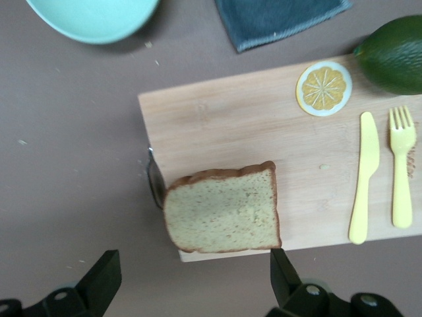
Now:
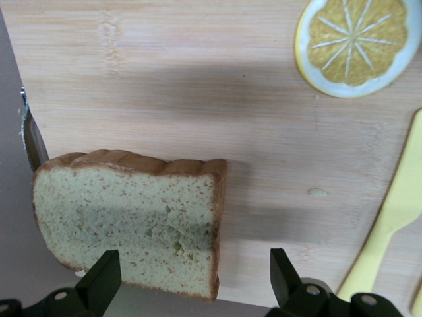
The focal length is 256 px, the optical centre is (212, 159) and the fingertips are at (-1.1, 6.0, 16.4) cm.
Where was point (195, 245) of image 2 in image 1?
[265, 213]
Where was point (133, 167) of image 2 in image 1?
[225, 175]
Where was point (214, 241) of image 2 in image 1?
[275, 207]
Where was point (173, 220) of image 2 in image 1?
[251, 200]
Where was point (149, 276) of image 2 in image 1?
[239, 241]
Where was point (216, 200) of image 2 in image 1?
[273, 182]
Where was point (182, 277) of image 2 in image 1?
[259, 236]
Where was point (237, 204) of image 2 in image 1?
[282, 184]
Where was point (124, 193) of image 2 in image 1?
[221, 192]
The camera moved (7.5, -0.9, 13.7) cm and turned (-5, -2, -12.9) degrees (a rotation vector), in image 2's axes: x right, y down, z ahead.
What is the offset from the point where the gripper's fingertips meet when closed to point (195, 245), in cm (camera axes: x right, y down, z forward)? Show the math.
In image 1: (265, 213)
Lens distortion: small
Without the rotation = (265, 213) rotated by (5, 2, 12.9) degrees = (263, 202)
Parallax in x = 263 - 195 = 68 px
Pixels from centre = 263 - 212 = 51 px
Depth = (focal length * move right - pixels from centre * move ahead) / parallax = (256 * 7.5 - 51 * 13.7) / 68 = (1920 - 698.7) / 68 = 1221.3 / 68 = 18.0 cm
Right of the camera = (x - centre x) * depth / focal length = (195 - 212) * 18.0 / 256 = -1.2 cm
Down from the camera = (y - centre y) * depth / focal length = (245 - 159) * 18.0 / 256 = 6.0 cm
From the fingertips = (right, down, depth) - fingertips = (-1.2, 6.0, 18.0) - (-1.1, 6.0, 16.4) = (-0.1, 0.0, 1.6) cm
Between the fingers? no
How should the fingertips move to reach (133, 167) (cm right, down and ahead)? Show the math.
In image 1: (225, 175)
Lens distortion: small
Without the rotation = (225, 175) rotated by (5, 2, 12.9) degrees = (232, 156)
Parallax in x = 232 - 133 = 99 px
Pixels from centre = 232 - 212 = 20 px
Depth = (focal length * move right - pixels from centre * move ahead) / parallax = (256 * 7.5 - 20 * 13.7) / 99 = (1920 - 274) / 99 = 1646 / 99 = 16.6 cm
Right of the camera = (x - centre x) * depth / focal length = (133 - 212) * 16.6 / 256 = -5.1 cm
Down from the camera = (y - centre y) * depth / focal length = (167 - 159) * 16.6 / 256 = 0.5 cm
From the fingertips = (right, down, depth) - fingertips = (-5.1, 0.5, 16.6) - (-1.1, 6.0, 16.4) = (-4.0, -5.5, 0.2) cm
Between the fingers? no
